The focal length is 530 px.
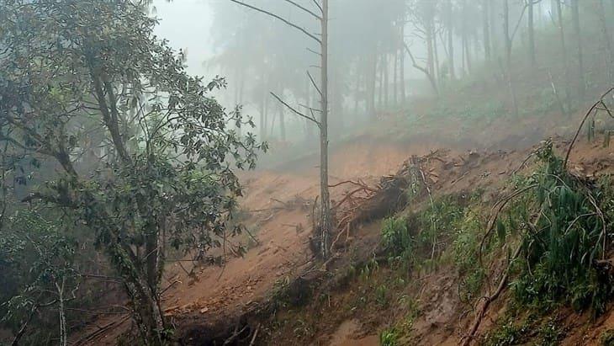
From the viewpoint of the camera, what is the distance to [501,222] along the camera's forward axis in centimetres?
591

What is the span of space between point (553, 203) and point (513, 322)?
1.26 metres

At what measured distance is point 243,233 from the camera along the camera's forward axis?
57.5 ft

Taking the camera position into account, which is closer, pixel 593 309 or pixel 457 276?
pixel 593 309

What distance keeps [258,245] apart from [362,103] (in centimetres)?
3672

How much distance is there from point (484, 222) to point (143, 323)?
5.65 metres

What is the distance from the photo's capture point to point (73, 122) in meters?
16.6

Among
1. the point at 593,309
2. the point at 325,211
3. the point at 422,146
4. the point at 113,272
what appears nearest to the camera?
the point at 593,309

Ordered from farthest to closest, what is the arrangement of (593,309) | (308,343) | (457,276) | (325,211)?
(325,211), (308,343), (457,276), (593,309)

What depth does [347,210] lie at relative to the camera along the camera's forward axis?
1126 cm

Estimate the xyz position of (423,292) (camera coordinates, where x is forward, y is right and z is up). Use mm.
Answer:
(7477, 1644, -1685)

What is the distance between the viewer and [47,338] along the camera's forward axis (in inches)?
501

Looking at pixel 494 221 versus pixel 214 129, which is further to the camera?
pixel 214 129

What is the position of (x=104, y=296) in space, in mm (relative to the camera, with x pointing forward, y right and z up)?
(14625, -5583, -3412)

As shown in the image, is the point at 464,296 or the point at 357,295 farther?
the point at 357,295

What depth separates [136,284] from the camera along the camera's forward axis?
8.56 m

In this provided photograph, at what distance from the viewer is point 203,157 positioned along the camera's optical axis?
9234 mm

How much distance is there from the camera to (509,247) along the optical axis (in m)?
5.98

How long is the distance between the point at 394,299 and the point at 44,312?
9.44 metres

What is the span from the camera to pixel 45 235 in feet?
37.9

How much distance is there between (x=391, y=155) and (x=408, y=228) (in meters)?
15.7

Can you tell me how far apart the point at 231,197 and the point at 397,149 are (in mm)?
16689

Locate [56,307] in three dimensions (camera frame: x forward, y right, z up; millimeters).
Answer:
(12945, -6113, -3288)
